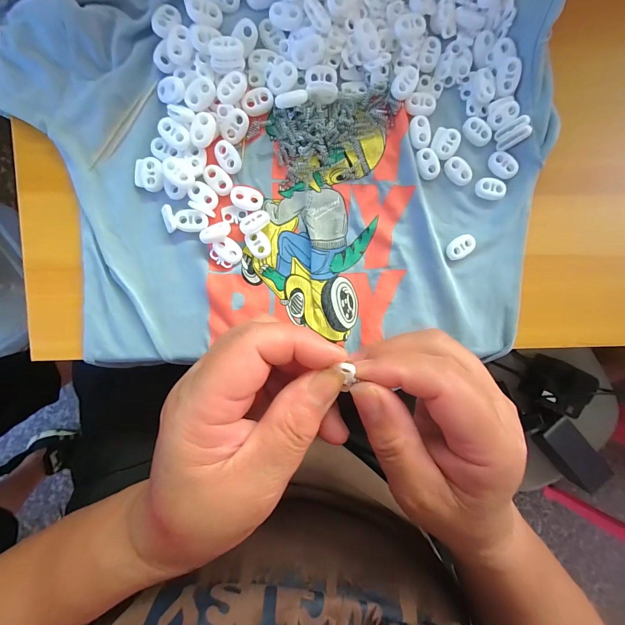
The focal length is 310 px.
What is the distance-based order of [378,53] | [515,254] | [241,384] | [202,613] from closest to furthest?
[241,384] → [202,613] → [378,53] → [515,254]

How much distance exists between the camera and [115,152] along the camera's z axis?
0.692 ft

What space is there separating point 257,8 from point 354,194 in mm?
140

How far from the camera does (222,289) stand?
0.220 metres

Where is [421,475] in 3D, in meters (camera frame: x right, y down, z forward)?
(0.046, 0.069, 0.130)

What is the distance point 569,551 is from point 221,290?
1.293m

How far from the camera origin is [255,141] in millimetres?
218

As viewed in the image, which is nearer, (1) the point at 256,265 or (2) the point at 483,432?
(2) the point at 483,432

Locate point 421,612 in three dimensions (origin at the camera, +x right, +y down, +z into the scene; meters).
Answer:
(0.075, 0.206, 0.211)

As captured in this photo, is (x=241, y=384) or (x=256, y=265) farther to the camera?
(x=256, y=265)

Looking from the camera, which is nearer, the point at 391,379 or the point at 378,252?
the point at 391,379

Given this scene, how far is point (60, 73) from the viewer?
0.664 ft

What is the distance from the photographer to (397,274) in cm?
23.2

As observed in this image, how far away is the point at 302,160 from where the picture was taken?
221 mm

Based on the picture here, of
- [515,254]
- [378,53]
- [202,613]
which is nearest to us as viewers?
[202,613]

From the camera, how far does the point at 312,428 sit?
12.8 cm

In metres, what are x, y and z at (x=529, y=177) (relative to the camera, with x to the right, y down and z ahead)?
(0.160, -0.100, 0.226)

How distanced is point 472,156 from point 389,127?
66 mm

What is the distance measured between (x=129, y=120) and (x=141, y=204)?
0.184 feet

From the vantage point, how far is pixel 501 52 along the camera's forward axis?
216mm

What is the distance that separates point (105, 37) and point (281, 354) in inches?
9.51

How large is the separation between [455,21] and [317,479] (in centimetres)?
35.2

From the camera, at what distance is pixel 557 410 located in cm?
46.5
